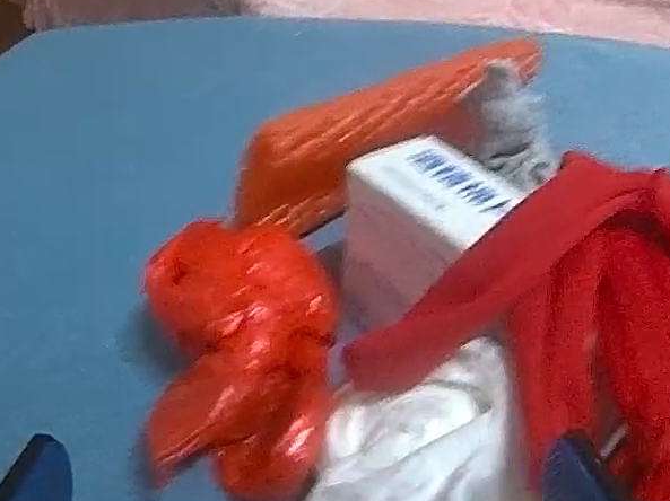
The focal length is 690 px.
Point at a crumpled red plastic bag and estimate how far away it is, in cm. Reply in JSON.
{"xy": [246, 352], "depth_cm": 17.7}
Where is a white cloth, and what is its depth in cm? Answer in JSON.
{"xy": [421, 499], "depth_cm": 13.6}
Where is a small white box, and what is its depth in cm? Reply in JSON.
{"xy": [427, 211], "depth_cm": 18.3}
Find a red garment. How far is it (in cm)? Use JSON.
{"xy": [659, 341], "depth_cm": 13.4}
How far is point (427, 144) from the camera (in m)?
0.210
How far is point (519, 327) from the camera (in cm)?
14.8
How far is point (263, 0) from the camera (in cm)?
54.5
